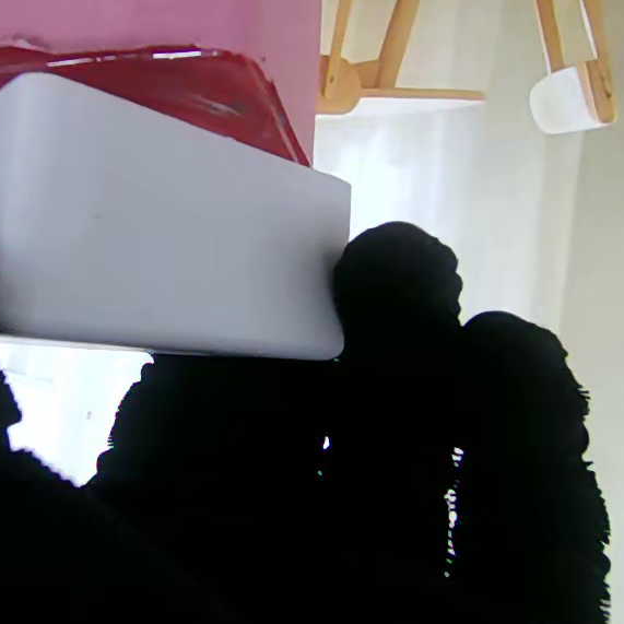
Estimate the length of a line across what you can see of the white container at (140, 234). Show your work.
Physical size ≈ 3.4 cm
Edges: (123, 345), (146, 108)
Size in the image = sqrt((146 - 123)^2 + (345 - 108)^2) = 238 px
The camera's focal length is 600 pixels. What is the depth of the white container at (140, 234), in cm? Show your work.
Depth = focal length * physical size / size in the image = 600 * 3.4 / 238 = 8.6 cm
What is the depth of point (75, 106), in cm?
8.1
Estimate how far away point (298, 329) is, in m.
0.104
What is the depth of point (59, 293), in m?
0.079
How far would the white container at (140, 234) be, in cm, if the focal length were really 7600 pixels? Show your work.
Depth = focal length * physical size / size in the image = 7600 * 3.4 / 238 = 108.6 cm
